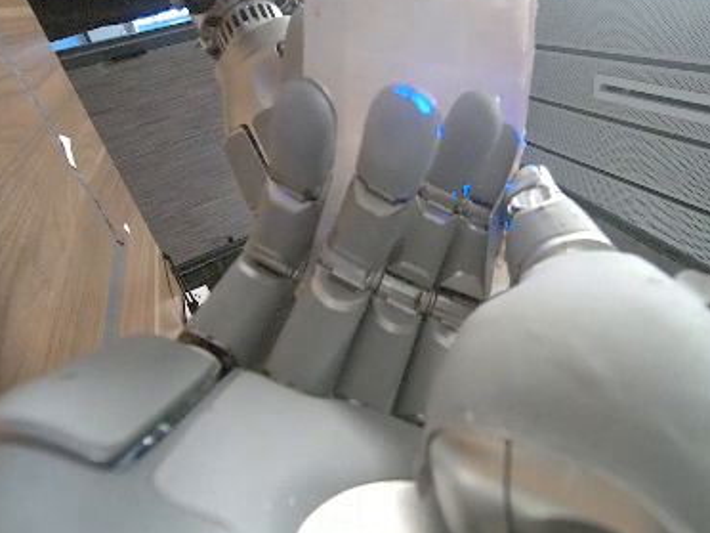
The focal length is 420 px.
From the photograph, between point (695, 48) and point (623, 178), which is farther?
point (623, 178)

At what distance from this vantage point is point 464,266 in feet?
0.360

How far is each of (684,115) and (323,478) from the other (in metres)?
1.502

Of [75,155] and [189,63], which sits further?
[189,63]

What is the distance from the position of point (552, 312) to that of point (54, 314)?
0.384m

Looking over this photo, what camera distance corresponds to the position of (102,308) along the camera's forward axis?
43.9 cm

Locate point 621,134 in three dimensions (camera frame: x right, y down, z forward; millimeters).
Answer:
(870, -392, 1339)

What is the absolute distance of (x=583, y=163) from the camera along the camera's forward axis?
4.915 ft

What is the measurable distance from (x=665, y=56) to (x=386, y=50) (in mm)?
1448

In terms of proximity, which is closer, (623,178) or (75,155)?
(75,155)

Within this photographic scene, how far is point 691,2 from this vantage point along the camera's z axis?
1079 millimetres

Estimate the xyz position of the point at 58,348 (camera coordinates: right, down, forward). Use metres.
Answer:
(-0.214, 0.057, 0.327)

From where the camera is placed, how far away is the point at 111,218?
1.996 feet

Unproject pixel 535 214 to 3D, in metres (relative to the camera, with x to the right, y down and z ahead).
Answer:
(0.044, -0.011, 0.099)

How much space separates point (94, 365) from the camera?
0.071 meters

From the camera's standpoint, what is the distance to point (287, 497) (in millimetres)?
59

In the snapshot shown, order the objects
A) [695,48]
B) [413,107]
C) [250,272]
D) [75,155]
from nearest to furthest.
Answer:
[413,107] → [250,272] → [75,155] → [695,48]

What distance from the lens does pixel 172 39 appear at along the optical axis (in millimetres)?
1794

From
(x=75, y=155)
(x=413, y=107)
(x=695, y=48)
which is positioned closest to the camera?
(x=413, y=107)

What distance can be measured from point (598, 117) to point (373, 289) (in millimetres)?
1604

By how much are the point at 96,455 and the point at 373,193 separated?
66 millimetres

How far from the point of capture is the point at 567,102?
58.84 inches

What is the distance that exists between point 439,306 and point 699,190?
1451 mm
